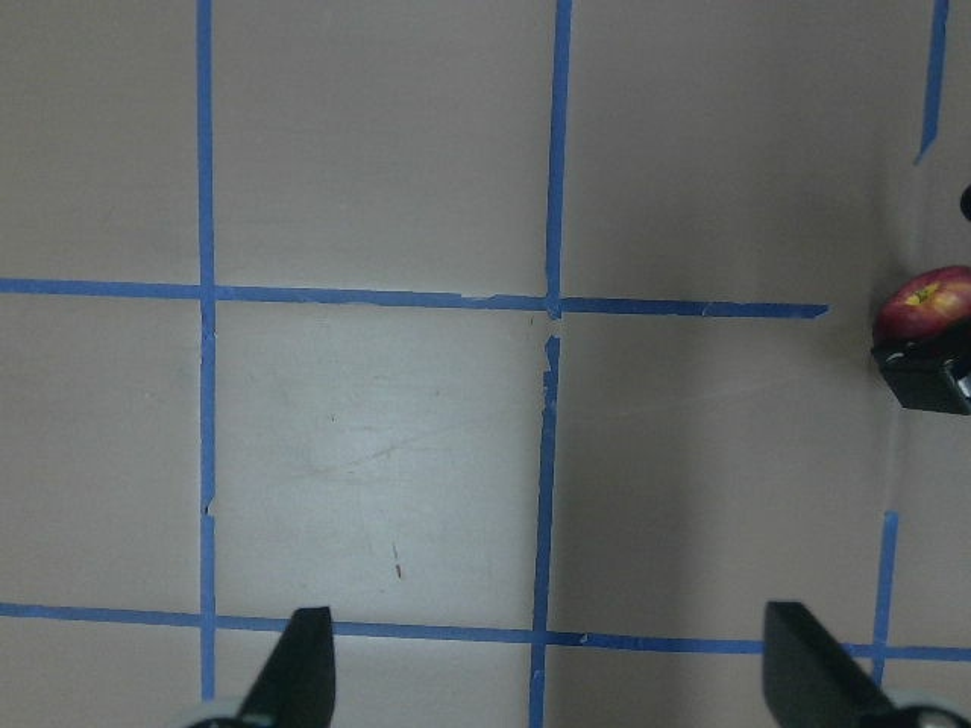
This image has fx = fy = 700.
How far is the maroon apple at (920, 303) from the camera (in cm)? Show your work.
Physical span ≈ 3.7 cm
Endpoints: (910, 281), (936, 334)
Apparent span = √((936 - 910)² + (334 - 281)²) = 59 px
Depth = focal length × physical span / apparent span = 700 × 3.7 / 59 = 43.9 cm
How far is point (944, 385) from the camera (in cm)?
40.1
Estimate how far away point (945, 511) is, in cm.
48.5
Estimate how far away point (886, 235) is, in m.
0.47
